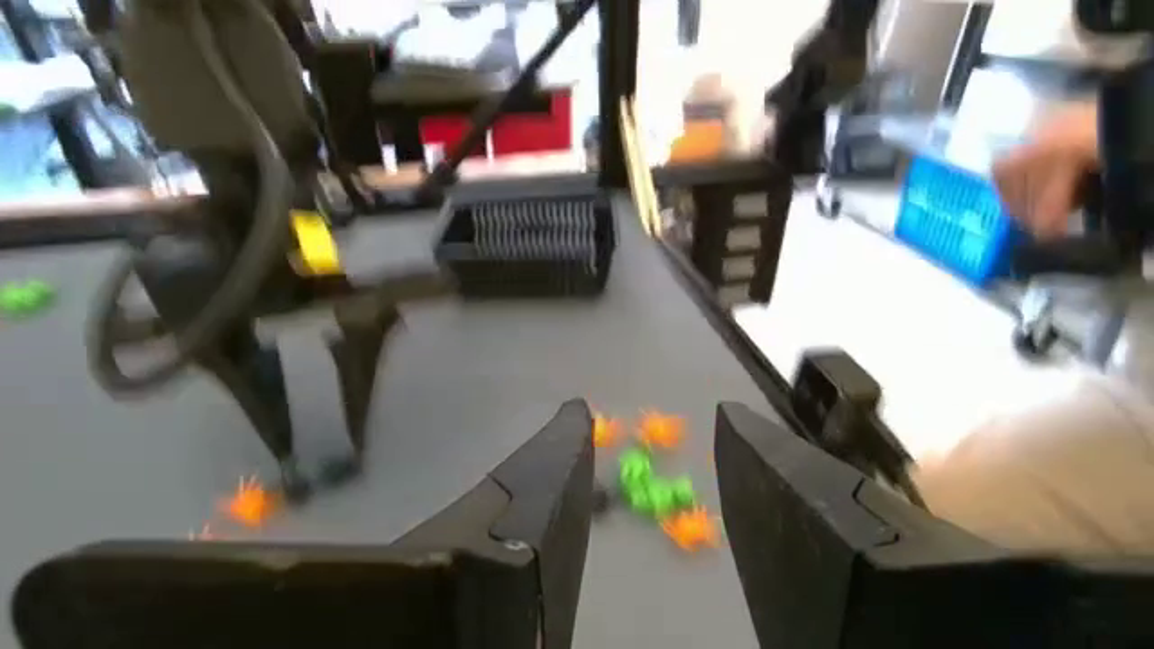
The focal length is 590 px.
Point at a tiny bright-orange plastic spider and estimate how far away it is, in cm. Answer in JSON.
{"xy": [662, 426], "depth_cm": 36.4}
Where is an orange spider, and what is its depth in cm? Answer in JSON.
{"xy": [687, 525], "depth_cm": 30.0}
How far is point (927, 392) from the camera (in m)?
1.64
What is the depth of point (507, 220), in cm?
55.6
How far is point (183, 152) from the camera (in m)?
0.24
